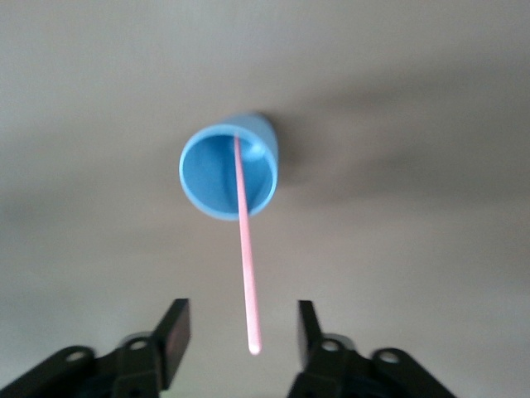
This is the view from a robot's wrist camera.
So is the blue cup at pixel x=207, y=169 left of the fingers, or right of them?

That's left.

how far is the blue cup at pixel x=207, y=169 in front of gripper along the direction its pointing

14.0 cm from the fingertips.

